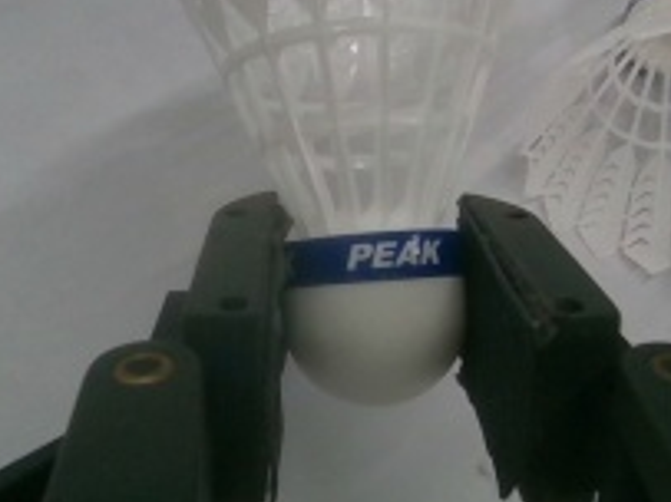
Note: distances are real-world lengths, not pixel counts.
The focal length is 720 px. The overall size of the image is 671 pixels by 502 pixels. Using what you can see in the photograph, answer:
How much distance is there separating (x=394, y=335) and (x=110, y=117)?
92 mm

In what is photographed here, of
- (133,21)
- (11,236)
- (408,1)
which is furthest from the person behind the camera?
(133,21)

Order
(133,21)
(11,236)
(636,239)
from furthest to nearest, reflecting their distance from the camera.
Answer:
1. (636,239)
2. (133,21)
3. (11,236)

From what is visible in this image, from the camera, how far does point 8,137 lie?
5.50 inches

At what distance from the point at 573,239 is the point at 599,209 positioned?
0.48 inches

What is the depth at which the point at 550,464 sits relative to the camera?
0.08 metres

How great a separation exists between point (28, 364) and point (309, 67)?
86mm

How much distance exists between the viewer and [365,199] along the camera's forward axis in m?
0.08

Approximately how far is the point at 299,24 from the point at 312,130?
0.01 m

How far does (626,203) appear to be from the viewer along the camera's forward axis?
0.18m

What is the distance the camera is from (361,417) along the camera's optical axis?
0.14 meters

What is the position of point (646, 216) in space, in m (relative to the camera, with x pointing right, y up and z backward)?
(0.076, 0.009, -0.179)

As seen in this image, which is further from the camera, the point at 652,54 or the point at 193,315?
the point at 652,54

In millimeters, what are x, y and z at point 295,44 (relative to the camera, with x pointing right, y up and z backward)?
(-4, 22, -73)

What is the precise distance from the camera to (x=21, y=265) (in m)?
0.13

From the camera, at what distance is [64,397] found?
129 millimetres

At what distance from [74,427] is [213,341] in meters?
0.02

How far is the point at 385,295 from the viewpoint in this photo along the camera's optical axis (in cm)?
8.2

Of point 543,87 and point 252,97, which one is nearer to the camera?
point 252,97

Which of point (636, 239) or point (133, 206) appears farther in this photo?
point (636, 239)

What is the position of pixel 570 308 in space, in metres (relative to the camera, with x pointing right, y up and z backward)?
(0.024, -0.006, -0.075)

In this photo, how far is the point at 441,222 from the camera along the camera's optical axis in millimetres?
87

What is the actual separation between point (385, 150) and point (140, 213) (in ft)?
0.26
